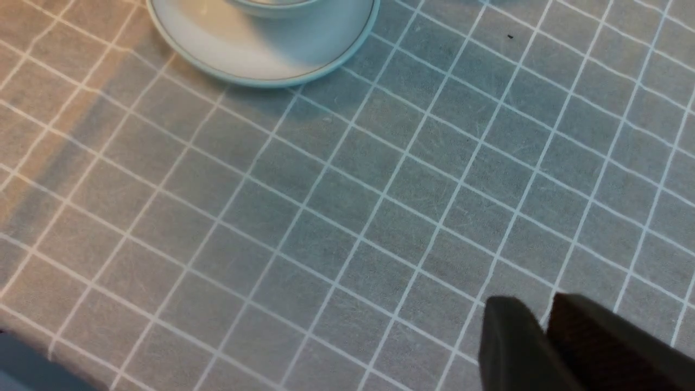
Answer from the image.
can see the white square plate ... No
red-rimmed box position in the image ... Not in view
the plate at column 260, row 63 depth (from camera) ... 0.378 m
